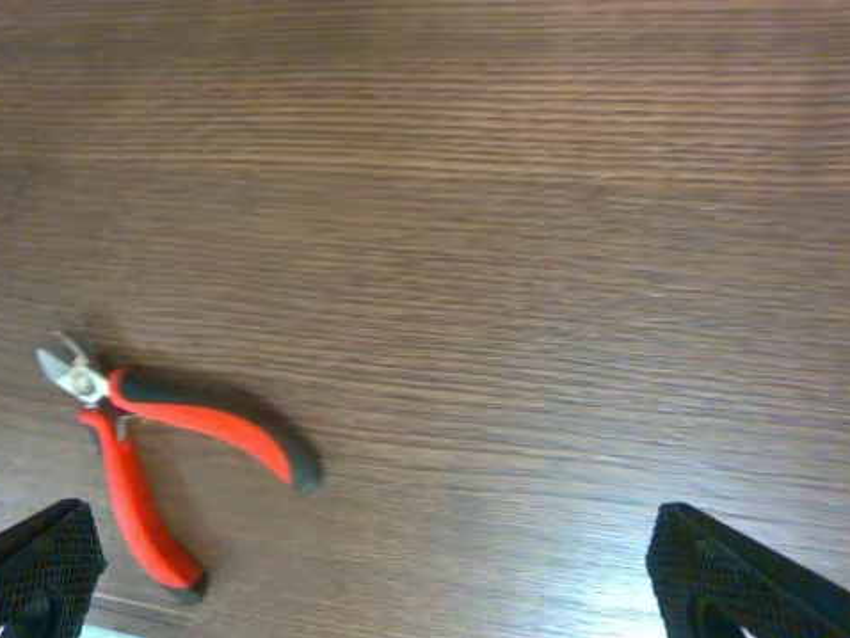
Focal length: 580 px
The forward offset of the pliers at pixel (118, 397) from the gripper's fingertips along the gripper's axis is 99 mm.
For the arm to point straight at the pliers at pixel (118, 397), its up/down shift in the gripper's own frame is 38 mm down.
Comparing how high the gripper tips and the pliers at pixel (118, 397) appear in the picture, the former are lower.
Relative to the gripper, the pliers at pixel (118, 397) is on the left.
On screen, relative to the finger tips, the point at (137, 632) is lower.
